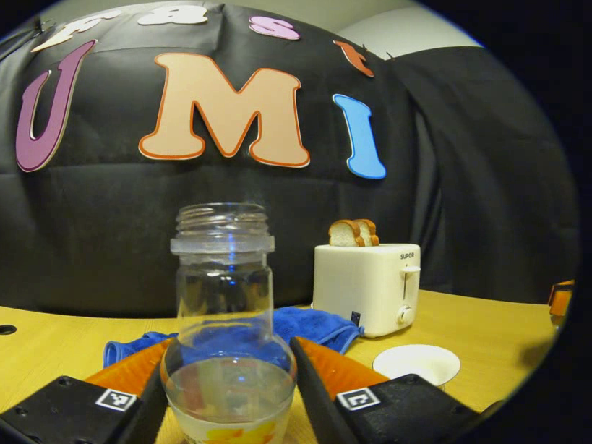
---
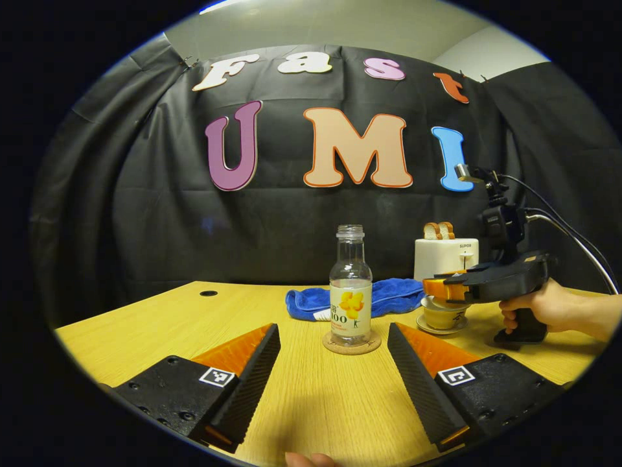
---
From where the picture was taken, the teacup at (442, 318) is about 23.8 centimetres away.
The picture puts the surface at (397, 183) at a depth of 59.6 centimetres.
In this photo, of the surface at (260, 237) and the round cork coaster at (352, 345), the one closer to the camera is the round cork coaster at (352, 345).
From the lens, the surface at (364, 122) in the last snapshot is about 59.5 centimetres away.
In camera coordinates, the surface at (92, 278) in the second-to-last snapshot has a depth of 14.3 centimetres.
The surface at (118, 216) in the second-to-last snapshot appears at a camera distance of 16.1 centimetres.
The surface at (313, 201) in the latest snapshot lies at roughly 60.8 centimetres from the camera.
